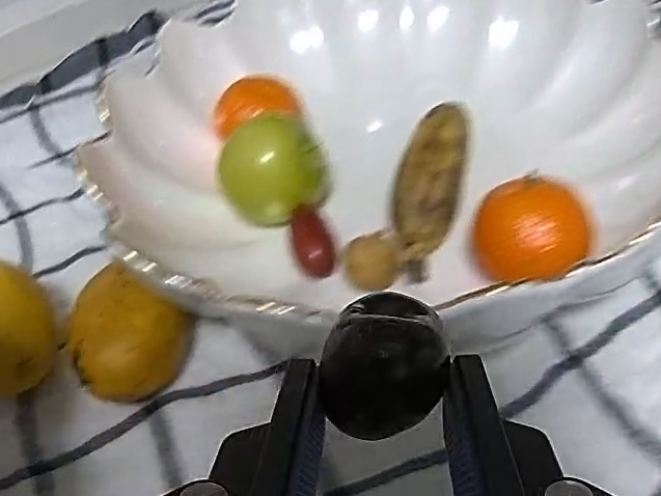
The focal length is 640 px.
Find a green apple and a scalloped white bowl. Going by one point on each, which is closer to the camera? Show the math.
Green apple: pixel (271, 165), depth ≈ 26.6 cm
Scalloped white bowl: pixel (571, 86), depth ≈ 33.8 cm
Depths: 26.6 < 33.8
Answer: green apple
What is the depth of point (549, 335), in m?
0.239
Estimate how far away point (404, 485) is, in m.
0.199
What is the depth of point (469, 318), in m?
0.172
